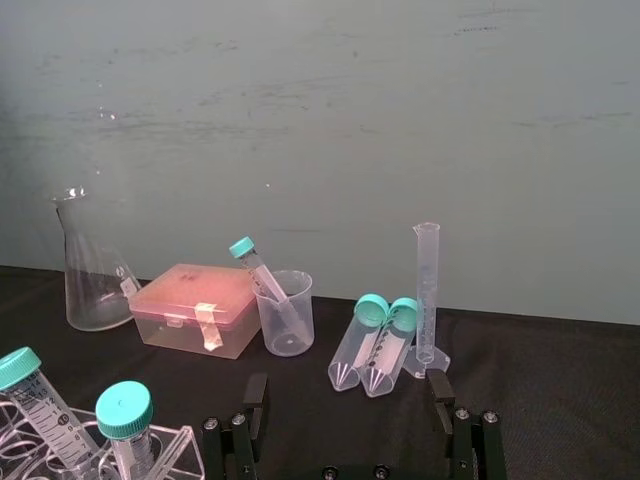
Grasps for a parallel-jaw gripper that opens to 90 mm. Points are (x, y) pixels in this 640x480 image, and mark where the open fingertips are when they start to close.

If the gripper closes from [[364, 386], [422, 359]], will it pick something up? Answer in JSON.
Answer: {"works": false, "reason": "too_narrow"}

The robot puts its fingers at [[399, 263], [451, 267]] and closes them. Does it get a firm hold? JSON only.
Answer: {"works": true}

